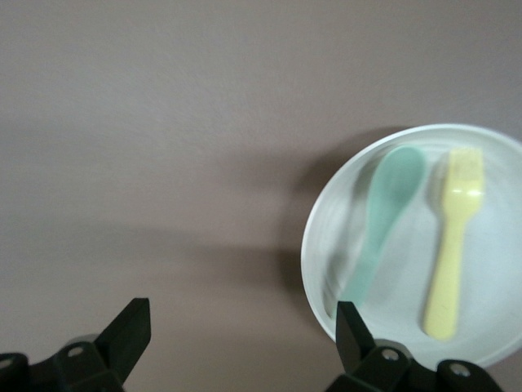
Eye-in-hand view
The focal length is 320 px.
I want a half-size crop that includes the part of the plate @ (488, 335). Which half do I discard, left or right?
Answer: left
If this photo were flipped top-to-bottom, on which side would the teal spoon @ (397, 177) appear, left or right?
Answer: right
